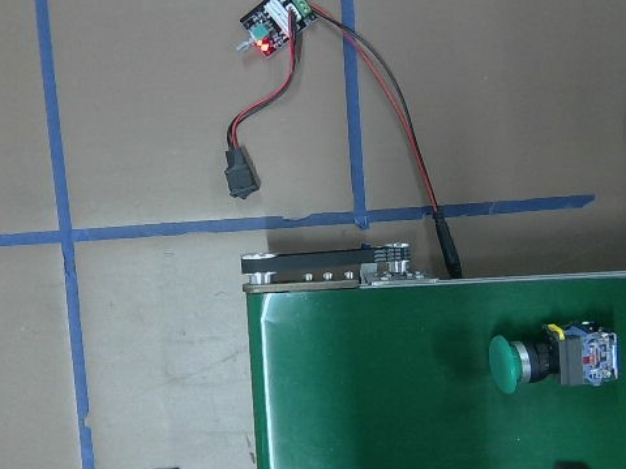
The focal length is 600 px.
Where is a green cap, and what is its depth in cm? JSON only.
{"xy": [504, 360], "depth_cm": 39.9}
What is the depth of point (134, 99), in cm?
47.7
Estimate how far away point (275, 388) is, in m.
0.421
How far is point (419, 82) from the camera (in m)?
0.472
